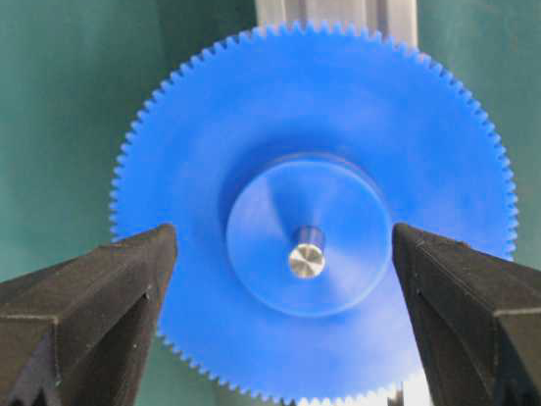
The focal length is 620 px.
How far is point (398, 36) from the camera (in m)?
0.24
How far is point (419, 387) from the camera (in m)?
0.28
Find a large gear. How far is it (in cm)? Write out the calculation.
Location: (336, 130)
Edge pixels: (183, 355), (428, 57)
Span in pixels = sqrt((428 - 183)^2 + (355 - 57)^2) = 386 px
True span ≈ 14.8 cm
Distance from the camera = focal length * true span / span in pixels = 620 * 14.8 / 386 = 23.8 cm
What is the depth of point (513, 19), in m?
0.26
